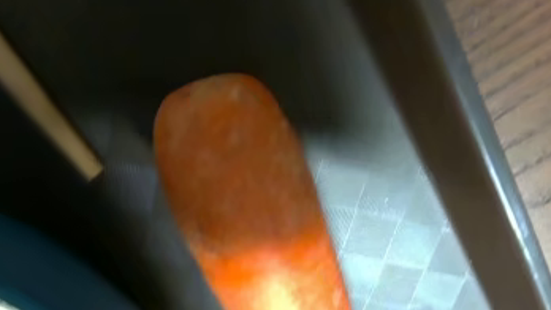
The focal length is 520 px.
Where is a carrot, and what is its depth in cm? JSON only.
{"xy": [233, 171], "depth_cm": 9.8}
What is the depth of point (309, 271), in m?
0.109
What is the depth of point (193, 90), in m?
0.100
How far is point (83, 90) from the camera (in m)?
0.114
